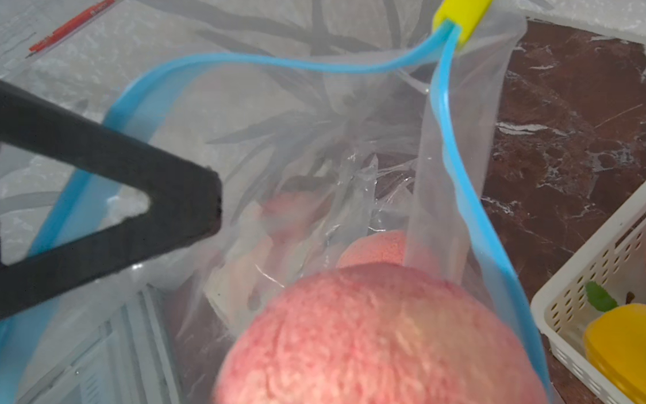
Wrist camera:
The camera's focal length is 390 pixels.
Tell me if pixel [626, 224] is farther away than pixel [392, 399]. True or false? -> true
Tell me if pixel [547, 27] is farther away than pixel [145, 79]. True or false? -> true
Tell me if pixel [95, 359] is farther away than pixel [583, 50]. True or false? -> true
